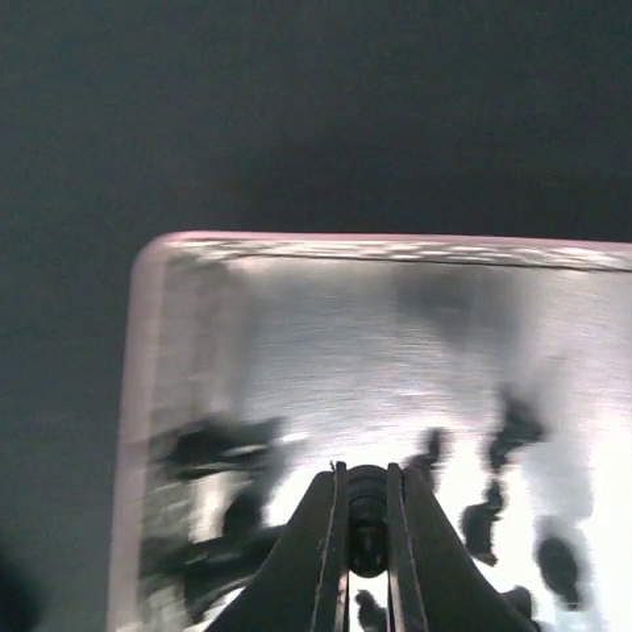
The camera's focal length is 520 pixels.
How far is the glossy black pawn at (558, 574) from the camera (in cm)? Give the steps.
Actual size ≈ 1.3 cm
Edge pixels: (543, 581), (579, 566)
Size in the image = sqrt((579 - 543)^2 + (581 - 566)^2) = 39 px
Distance = focal length * actual size / size in the image = 520 * 1.3 / 39 = 17.3 cm
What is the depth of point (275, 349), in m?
0.188
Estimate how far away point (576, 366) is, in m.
0.172
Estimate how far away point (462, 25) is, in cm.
18.4
